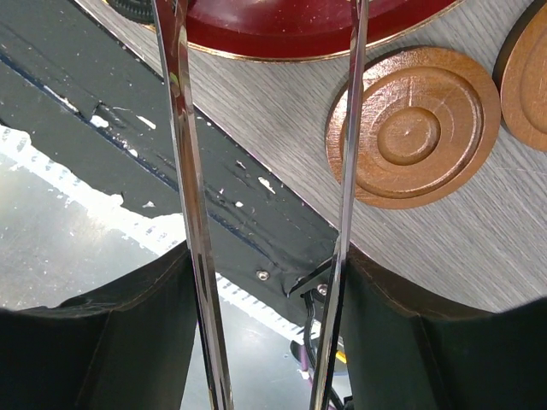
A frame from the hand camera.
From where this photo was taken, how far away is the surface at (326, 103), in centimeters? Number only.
21.7

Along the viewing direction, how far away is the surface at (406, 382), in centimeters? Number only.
6.7

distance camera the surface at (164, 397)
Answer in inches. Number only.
3.7

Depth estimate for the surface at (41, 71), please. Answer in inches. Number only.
8.3

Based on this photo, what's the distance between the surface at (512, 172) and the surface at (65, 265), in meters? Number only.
0.377

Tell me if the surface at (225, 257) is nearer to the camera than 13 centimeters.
no

